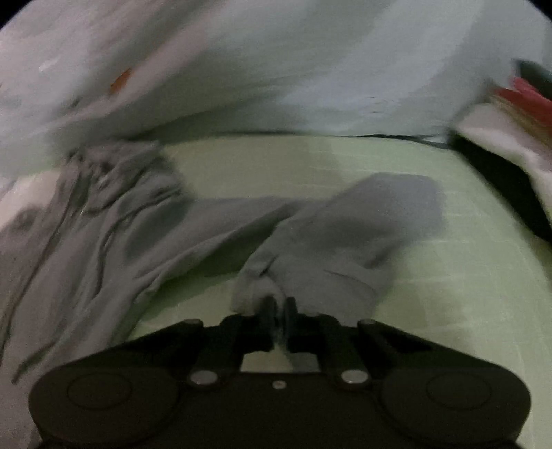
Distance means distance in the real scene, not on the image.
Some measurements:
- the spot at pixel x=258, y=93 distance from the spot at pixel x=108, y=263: 34 centimetres
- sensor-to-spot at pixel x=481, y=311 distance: 16 centimetres
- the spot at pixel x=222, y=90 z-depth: 36 centimetres
